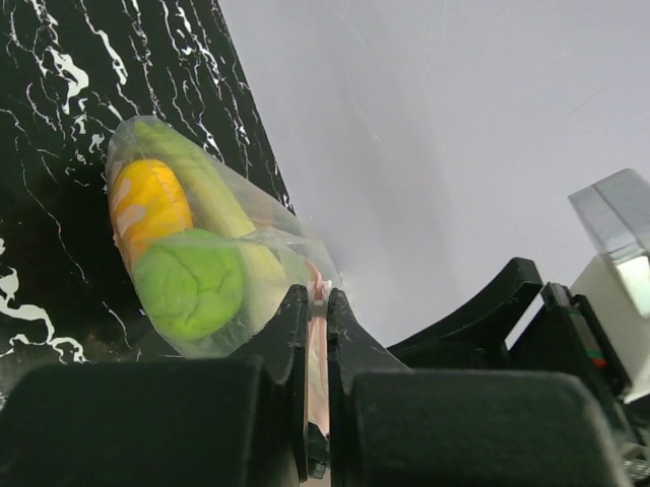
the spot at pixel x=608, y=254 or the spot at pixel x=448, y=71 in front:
The spot at pixel x=608, y=254
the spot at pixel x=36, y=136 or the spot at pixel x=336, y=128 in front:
The spot at pixel x=36, y=136
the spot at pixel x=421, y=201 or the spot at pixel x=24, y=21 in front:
The spot at pixel x=24, y=21
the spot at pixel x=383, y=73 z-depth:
54 cm
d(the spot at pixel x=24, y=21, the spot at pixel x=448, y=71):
45 cm
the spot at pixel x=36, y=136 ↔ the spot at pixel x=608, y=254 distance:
40 cm
